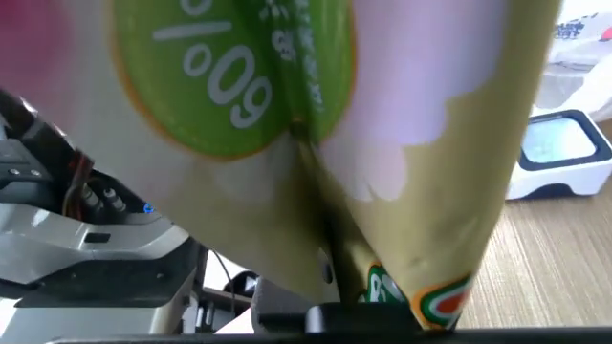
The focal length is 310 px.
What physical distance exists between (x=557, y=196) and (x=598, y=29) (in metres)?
0.28

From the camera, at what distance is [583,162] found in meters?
0.34

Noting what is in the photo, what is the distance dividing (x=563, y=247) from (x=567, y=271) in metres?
0.03

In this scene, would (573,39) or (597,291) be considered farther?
(573,39)

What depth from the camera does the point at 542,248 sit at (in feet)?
1.12

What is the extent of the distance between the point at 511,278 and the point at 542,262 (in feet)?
0.13

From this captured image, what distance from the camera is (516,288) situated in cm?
32.3

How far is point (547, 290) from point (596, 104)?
0.28 meters

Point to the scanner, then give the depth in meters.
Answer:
(560, 152), 0.351 meters

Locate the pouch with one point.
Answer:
(334, 143)

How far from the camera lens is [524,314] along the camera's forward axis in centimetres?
30.8

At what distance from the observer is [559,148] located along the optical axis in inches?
13.88

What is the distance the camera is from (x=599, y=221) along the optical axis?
0.35m

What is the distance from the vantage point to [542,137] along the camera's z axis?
0.36m

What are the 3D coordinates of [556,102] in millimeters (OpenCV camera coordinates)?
(369, -99, 455)

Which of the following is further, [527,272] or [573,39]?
[573,39]

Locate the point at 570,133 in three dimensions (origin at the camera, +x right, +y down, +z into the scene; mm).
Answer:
(306, -43, 358)

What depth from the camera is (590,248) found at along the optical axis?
0.33 meters
